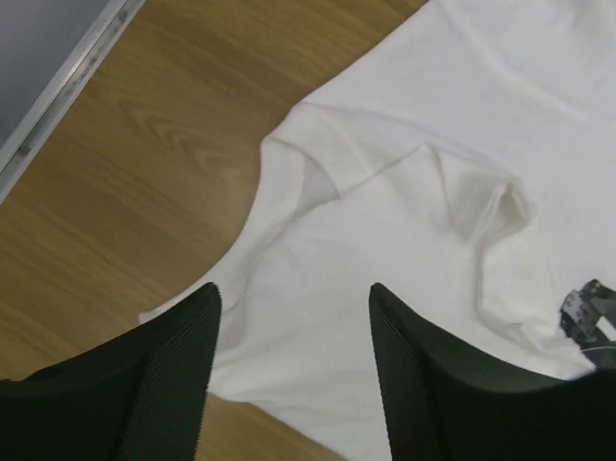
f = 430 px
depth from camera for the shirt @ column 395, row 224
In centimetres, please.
29.1 centimeters
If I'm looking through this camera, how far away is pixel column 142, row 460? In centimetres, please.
8.2 centimeters
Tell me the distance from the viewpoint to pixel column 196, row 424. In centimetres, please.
11.9 centimeters
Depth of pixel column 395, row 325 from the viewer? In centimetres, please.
10.5 centimeters
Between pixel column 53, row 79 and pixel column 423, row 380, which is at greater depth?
pixel column 53, row 79
